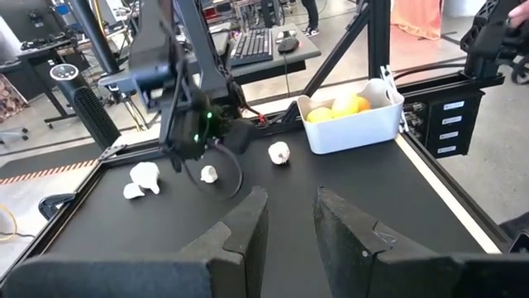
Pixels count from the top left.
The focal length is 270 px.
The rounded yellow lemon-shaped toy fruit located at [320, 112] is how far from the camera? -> 59 centimeters.
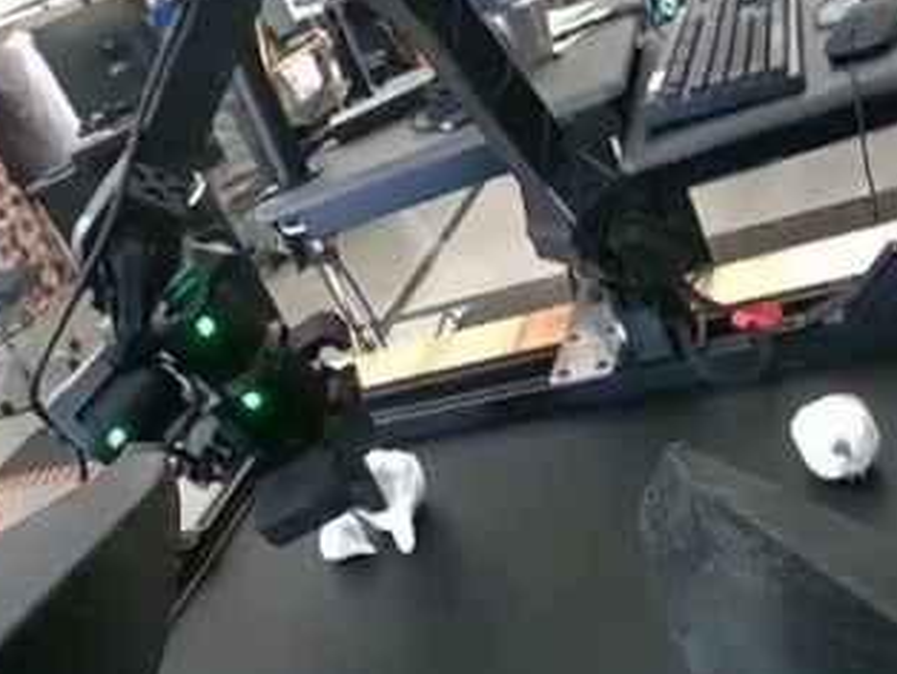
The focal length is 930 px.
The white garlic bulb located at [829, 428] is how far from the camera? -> 51 centimeters.
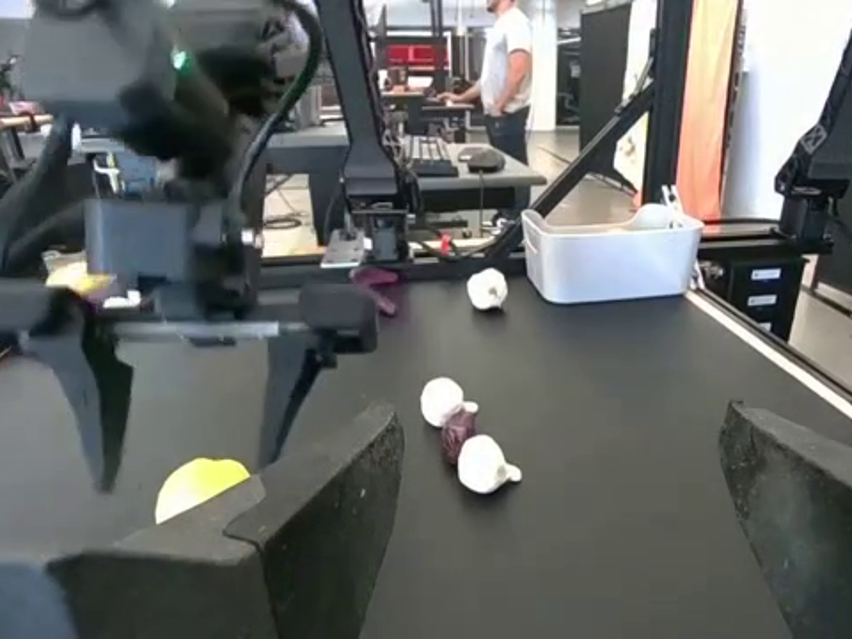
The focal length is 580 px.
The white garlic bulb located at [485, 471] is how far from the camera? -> 35 centimeters.
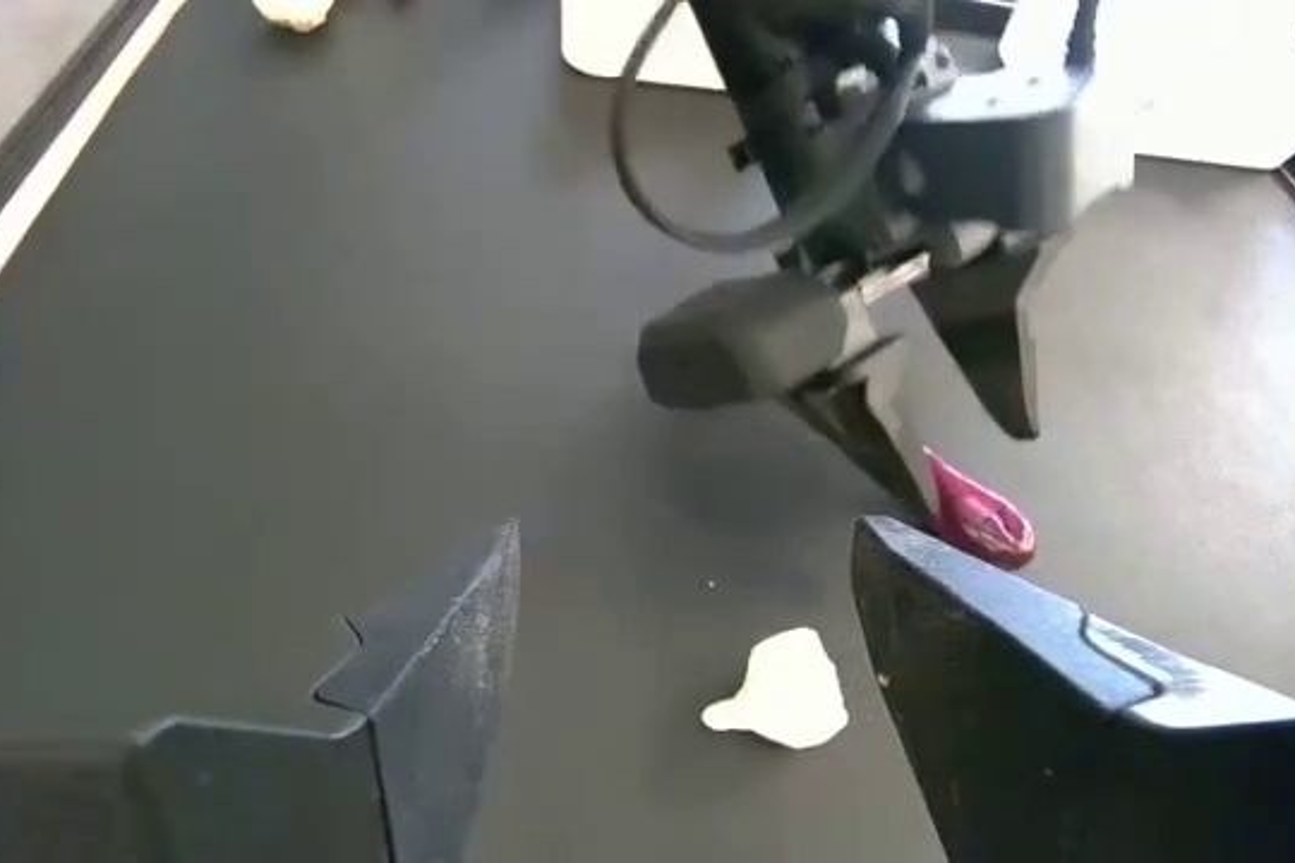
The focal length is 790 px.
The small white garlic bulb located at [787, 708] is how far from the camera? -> 24 centimeters.
